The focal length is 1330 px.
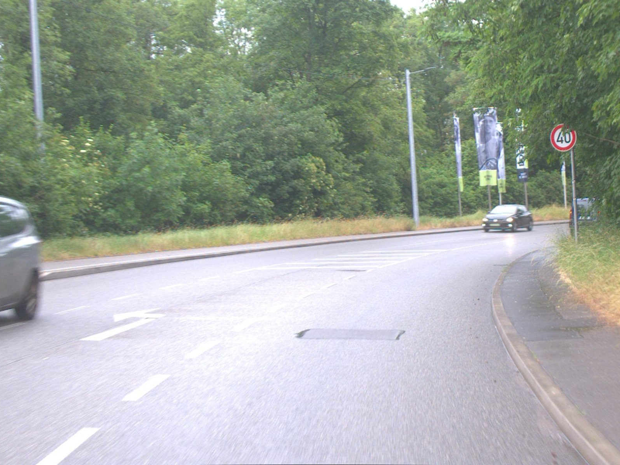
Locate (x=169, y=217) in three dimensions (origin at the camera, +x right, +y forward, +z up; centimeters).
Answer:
(-585, 5509, 61)

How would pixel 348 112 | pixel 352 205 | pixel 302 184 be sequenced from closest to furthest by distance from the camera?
1. pixel 302 184
2. pixel 352 205
3. pixel 348 112

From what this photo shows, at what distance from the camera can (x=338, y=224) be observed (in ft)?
214

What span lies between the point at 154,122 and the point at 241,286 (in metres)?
42.0

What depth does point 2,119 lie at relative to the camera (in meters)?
36.3

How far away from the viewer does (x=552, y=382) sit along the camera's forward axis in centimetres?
1112

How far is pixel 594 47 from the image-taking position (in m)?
23.0

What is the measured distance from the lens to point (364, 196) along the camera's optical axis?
7236cm

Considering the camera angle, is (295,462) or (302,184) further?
(302,184)

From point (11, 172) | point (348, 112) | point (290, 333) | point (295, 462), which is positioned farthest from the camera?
point (348, 112)

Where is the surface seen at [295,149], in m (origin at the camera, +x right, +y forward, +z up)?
(-0.72, 65.17, 4.05)

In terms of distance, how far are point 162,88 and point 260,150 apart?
557 cm

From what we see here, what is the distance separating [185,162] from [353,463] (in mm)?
48947

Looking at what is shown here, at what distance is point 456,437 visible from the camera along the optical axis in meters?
9.13

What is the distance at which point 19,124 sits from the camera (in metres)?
37.8

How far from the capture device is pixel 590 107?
85.4 ft

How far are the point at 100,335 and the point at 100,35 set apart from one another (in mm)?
43950

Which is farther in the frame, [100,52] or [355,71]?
[355,71]

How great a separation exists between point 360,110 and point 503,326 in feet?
192

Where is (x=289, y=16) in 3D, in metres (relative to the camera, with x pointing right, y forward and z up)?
(-1.14, 73.31, 11.85)

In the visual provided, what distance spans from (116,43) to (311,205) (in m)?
12.6

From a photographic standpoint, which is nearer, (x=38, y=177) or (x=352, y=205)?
(x=38, y=177)

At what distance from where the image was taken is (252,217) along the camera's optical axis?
63.5 meters
